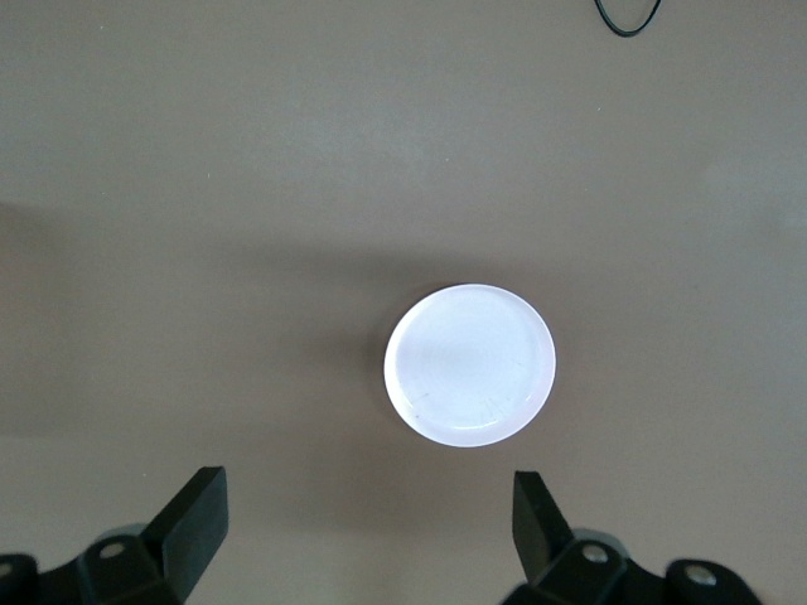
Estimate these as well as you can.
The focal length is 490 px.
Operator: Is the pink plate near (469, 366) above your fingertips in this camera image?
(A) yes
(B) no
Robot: (A)
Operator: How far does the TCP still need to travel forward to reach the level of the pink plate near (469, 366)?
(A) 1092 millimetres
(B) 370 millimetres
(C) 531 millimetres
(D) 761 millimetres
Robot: (B)
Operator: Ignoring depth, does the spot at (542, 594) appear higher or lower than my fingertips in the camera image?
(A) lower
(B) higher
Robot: (A)
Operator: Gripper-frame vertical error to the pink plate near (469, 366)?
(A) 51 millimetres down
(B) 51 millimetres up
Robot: (A)
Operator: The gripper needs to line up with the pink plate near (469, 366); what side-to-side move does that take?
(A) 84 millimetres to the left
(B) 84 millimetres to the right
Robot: (B)
